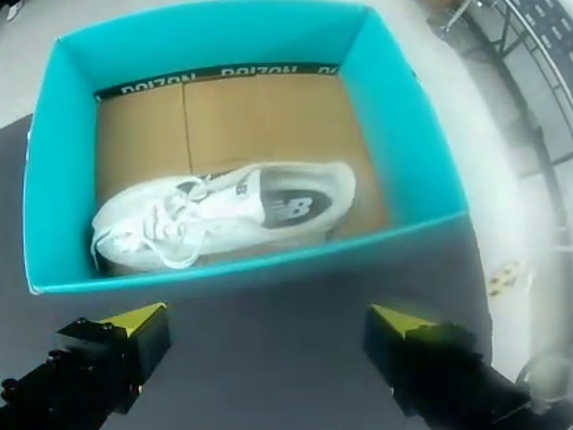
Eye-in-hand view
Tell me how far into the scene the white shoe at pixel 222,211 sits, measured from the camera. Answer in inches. Around 9.4 in
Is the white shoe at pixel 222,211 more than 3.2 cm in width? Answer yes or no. Yes
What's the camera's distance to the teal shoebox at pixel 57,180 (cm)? Around 22.2 cm
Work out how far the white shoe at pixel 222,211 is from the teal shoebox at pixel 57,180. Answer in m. Around 0.181 m
